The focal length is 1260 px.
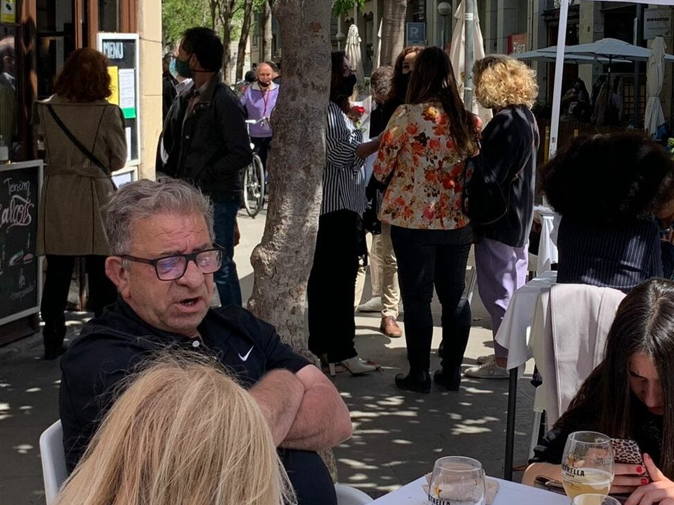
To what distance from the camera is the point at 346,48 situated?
22.6m

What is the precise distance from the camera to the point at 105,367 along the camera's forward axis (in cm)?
295

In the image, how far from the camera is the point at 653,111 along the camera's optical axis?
23335 millimetres

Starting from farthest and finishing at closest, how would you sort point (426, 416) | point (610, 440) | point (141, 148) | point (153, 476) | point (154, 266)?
point (141, 148)
point (426, 416)
point (154, 266)
point (610, 440)
point (153, 476)

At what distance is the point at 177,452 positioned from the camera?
1655mm

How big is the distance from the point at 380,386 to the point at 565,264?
2312 mm

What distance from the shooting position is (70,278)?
25.0 feet

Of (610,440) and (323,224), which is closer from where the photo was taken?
(610,440)

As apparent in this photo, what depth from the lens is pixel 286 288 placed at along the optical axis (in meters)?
4.64

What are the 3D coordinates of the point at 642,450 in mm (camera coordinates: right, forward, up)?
(755, 3051, -492)

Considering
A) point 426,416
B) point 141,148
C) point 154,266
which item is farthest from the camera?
point 141,148

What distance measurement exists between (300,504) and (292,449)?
142 millimetres

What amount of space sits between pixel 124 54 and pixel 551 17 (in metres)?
27.9

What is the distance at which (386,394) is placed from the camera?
272 inches

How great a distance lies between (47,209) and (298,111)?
130 inches

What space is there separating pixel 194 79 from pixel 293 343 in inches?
125

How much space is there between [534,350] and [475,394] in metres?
2.22

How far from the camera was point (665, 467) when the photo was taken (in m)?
2.94

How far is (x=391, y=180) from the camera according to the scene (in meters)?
6.76

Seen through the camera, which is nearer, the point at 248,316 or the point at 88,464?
the point at 88,464

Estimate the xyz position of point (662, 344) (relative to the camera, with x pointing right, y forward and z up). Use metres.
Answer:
(0.77, 2.92, -0.22)

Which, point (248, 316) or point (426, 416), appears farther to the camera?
point (426, 416)

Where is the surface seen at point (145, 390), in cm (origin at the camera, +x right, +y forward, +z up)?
(-26, 173, -19)
